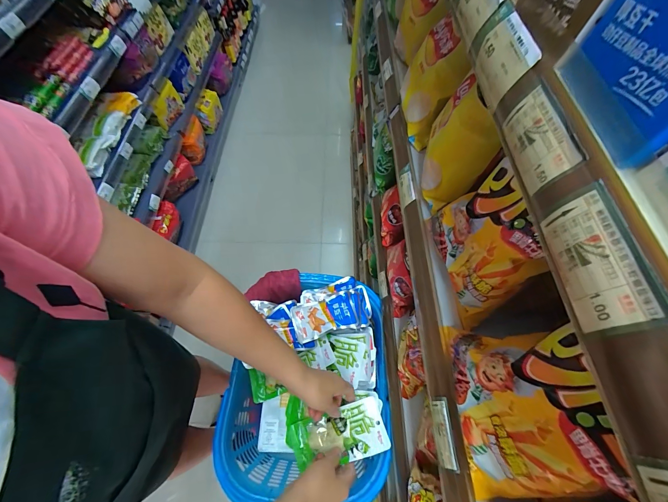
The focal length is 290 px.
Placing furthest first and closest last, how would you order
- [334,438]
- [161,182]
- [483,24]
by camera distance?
[161,182], [334,438], [483,24]

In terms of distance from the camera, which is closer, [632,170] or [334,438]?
[632,170]

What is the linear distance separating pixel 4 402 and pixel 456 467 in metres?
0.351

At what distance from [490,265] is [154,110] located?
4.695 ft

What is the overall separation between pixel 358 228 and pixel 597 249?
1155 mm

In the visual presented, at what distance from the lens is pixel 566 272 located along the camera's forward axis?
13.8 centimetres

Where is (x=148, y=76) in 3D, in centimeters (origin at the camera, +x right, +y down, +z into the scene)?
(-71.0, -66.8, 110.2)

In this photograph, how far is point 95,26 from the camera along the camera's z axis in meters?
0.926

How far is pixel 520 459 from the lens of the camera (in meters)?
0.215

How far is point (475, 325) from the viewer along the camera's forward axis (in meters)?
0.327

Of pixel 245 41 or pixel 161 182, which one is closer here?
pixel 161 182

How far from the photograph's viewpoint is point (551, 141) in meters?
0.155

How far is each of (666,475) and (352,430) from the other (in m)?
0.478

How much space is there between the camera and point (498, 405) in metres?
0.234

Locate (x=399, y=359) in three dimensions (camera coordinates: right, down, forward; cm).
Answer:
(11.4, 18.8, 50.1)

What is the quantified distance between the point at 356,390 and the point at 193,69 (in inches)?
63.27

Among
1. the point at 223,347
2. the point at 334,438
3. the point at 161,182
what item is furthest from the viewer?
the point at 161,182

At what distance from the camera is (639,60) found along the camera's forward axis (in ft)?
0.415

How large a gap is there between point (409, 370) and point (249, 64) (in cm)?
202.9

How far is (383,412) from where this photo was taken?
0.553 metres

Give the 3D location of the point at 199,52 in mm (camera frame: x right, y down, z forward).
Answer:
(-656, -969, 1409)

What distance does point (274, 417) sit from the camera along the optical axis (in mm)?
566
